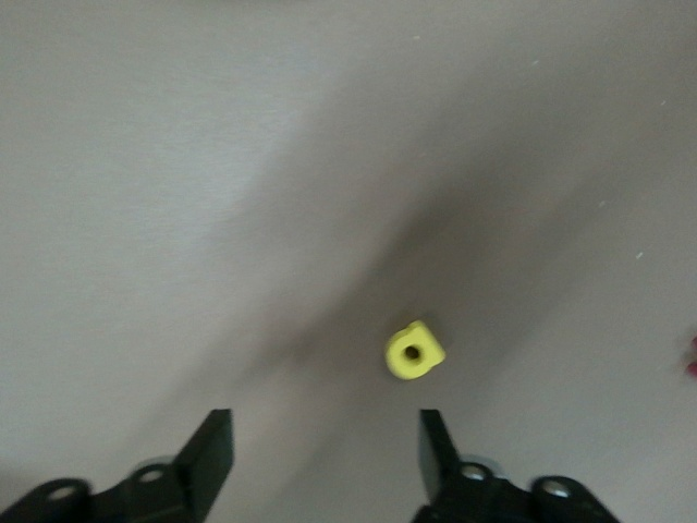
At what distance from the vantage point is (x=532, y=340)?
22.9 cm

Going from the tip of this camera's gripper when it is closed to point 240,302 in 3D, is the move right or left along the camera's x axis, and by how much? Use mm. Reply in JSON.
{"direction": "left", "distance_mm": 45}

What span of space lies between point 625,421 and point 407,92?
22.3 centimetres

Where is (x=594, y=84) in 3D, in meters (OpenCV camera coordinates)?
(0.118, -0.088, 0.204)

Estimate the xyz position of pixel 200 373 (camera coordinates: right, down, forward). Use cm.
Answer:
(-7.7, 5.5, 21.5)

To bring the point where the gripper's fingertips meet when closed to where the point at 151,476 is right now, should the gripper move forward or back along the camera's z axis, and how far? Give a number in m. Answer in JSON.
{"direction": "back", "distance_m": 0.056}

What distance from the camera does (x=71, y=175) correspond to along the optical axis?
190mm

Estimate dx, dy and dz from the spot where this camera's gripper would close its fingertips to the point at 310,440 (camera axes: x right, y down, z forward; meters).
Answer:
(-0.012, 0.032, 0.064)

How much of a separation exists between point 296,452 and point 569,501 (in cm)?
16.2

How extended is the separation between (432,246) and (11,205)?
0.198 meters

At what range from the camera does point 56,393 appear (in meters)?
0.210

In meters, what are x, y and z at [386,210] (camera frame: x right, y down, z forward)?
(0.017, -0.027, 0.207)

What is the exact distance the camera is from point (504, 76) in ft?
0.653

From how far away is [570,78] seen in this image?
7.95 inches

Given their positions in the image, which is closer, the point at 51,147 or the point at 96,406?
the point at 51,147

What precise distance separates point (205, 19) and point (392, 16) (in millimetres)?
83

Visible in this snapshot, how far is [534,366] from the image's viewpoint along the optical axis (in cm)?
23.2

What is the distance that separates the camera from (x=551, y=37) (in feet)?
0.647

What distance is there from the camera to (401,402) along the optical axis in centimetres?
22.9

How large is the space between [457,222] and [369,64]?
0.086 metres

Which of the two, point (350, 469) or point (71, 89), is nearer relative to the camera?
point (71, 89)

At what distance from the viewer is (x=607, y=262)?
0.223m

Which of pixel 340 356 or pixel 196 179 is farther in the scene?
pixel 340 356

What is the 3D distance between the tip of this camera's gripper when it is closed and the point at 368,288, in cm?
7.4

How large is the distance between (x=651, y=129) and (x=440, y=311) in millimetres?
140
